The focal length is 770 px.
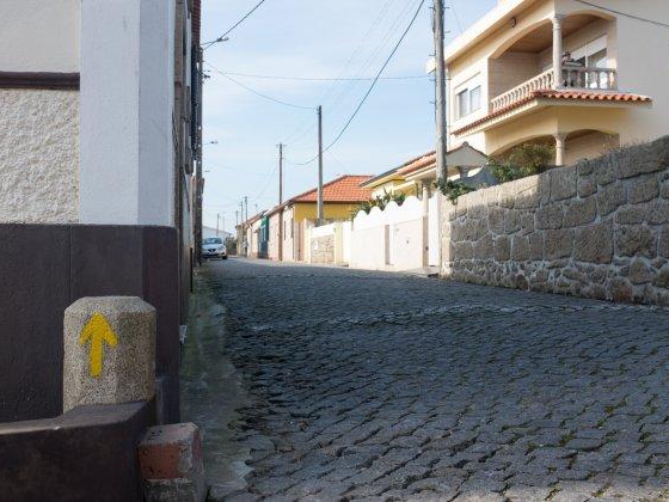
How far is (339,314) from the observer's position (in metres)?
8.63

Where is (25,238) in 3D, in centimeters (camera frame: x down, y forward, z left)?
(-6, 350, 141)

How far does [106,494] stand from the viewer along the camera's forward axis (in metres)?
2.77

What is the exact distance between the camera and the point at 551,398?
4.55 meters

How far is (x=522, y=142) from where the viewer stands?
69.9ft

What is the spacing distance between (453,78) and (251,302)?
58.0 ft

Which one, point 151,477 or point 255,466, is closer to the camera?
point 151,477

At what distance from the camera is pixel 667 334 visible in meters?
6.31

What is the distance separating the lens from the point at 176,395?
12.7ft

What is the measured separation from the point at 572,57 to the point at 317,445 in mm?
19706

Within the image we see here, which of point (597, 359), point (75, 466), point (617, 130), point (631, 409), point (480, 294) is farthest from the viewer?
point (617, 130)

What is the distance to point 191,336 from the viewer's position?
25.6ft

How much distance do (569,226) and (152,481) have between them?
825cm

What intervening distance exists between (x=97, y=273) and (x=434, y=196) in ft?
50.3

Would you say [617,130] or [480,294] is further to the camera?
[617,130]

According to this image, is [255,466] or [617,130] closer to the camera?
[255,466]

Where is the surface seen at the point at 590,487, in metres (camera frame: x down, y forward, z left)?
(0.98, 3.18, -1.06)

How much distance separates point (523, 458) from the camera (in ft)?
11.8

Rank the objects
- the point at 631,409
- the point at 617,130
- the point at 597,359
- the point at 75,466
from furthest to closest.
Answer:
1. the point at 617,130
2. the point at 597,359
3. the point at 631,409
4. the point at 75,466

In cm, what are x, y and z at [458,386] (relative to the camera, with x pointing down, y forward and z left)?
(88, 500, -81)

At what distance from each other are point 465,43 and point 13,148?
863 inches

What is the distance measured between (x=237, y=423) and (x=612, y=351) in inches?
116

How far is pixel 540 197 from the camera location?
11.0m
